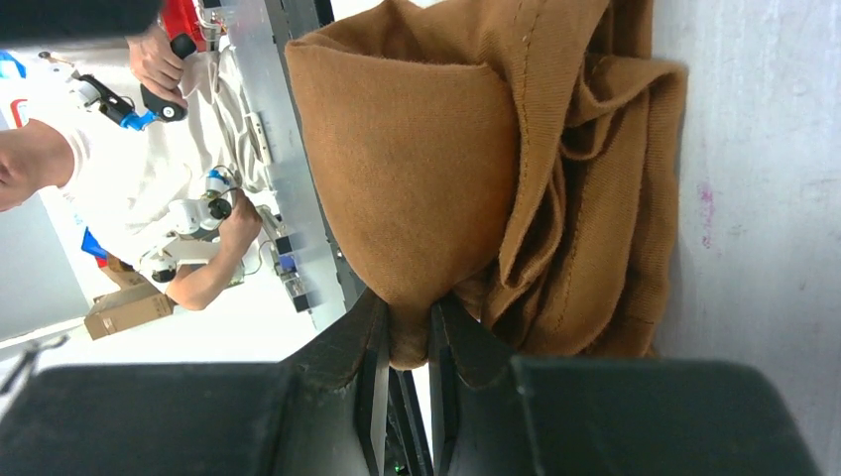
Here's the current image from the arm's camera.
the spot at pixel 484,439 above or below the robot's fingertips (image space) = below
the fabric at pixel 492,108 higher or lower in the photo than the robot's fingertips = higher
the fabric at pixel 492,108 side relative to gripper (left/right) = right
